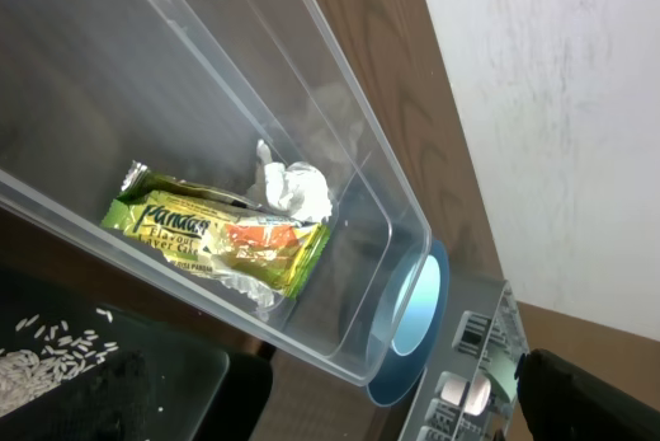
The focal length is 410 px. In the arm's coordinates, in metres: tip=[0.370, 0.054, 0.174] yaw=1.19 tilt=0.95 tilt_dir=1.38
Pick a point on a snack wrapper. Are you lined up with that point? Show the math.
Snack wrapper: pixel (226, 242)
Going straight down, the gripper lands at: (26, 226)
Gap right in the image ~ 0.093 m
Gap up in the image ~ -0.026 m
Image right, in the arm's axes = (cos(yaw), sin(yaw)) = (cos(1.19), sin(1.19)) = (0.372, 0.928)
Image up, in the arm's axes = (-sin(yaw), cos(yaw)) = (-0.928, 0.372)
Move = gap right * image right + gap up * image up = 0.093 * (0.372, 0.928) + (-0.026) * (-0.928, 0.372) = (0.059, 0.077) m
New position = tip + move = (0.370, 0.054) + (0.059, 0.077) = (0.429, 0.131) m
Distance to move = sqrt(0.059**2 + 0.077**2) = 0.097 m
Lined up (within 0.02 m)? 0.097 >= 0.02, so no
